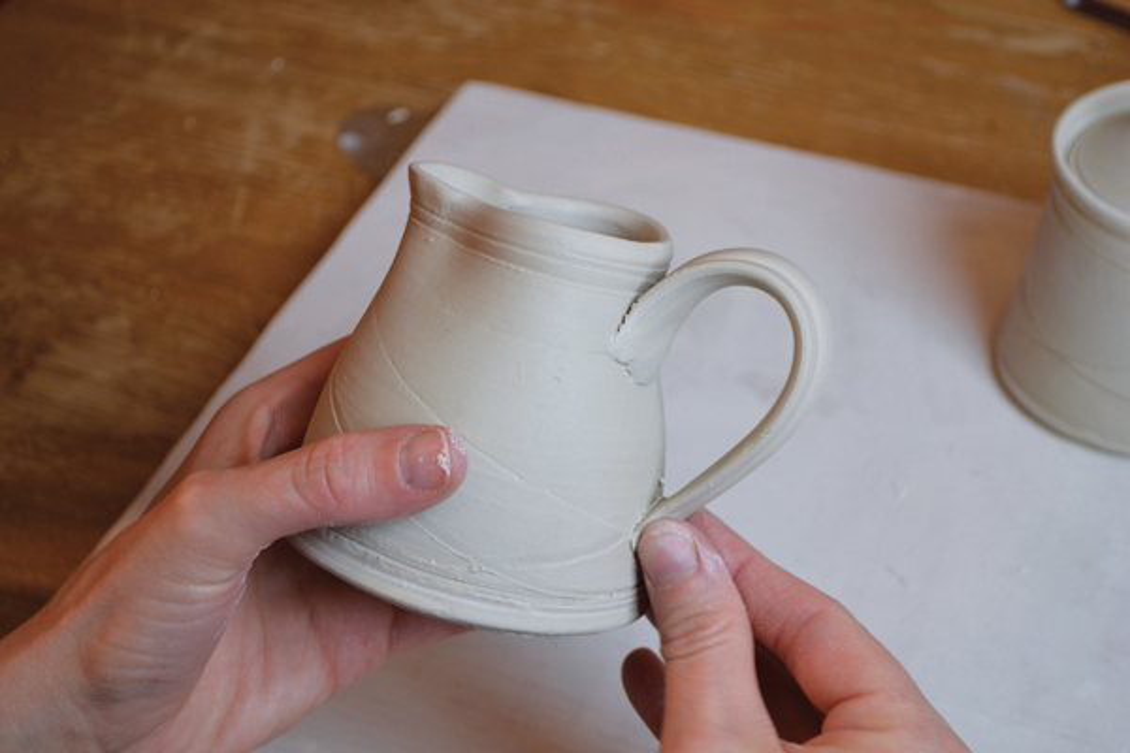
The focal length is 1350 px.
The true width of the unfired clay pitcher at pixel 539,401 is 9.5 centimeters.
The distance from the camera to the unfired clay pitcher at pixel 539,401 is 28.3 centimeters.
